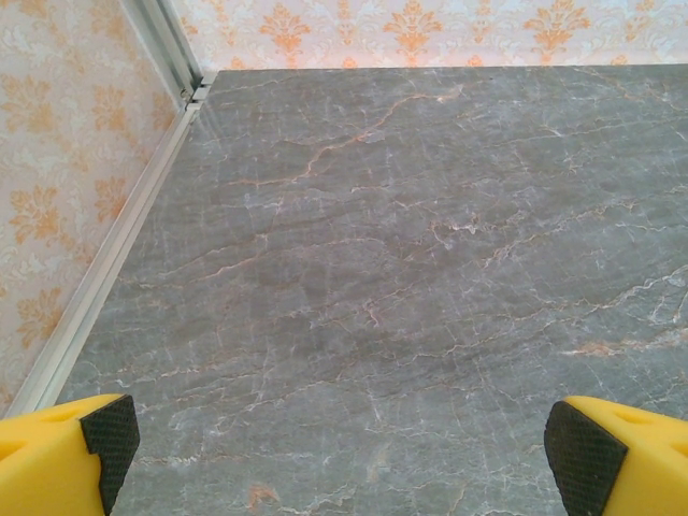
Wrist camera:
| depth margin the spot at pixel (283,116) over the spot at pixel (194,496) | 18.5 centimetres |
| the spot at pixel (22,66) depth (from camera) | 34.8 centimetres |
| depth of the spot at pixel (214,430) | 28.7 centimetres |
